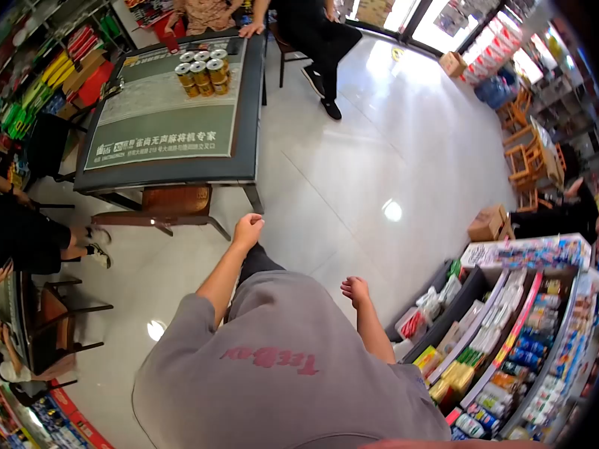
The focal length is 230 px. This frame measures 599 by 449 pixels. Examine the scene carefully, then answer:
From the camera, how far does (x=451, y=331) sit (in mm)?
1119

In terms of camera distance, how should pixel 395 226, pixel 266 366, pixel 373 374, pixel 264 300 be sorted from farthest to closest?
pixel 395 226 > pixel 264 300 > pixel 373 374 > pixel 266 366

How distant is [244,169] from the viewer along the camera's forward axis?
79.8 centimetres

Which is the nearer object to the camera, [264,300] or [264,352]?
[264,352]

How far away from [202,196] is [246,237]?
57.2cm

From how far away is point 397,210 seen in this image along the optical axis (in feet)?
5.404

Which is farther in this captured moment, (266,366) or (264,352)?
(264,352)

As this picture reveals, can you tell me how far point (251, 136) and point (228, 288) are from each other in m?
0.585

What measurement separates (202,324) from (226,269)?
0.677 ft

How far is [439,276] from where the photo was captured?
4.989 ft

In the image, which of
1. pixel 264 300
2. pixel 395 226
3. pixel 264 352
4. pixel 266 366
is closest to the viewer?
pixel 266 366

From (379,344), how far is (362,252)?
109.2 centimetres

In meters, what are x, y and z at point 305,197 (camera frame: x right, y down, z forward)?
(0.040, -0.180, 1.554)

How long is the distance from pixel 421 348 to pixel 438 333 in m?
0.139

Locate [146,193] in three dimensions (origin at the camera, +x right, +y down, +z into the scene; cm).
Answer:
(-78.1, -16.8, 98.9)

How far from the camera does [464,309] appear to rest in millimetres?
1185

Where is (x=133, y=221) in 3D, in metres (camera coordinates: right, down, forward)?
(-0.549, -0.014, 0.618)

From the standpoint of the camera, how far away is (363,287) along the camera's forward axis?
70.0cm

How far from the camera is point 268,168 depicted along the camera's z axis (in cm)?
155.8

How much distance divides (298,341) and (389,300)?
1449mm

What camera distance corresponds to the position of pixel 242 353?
0.709 ft

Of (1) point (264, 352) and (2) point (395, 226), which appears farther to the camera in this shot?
(2) point (395, 226)

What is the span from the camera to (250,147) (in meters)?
0.805
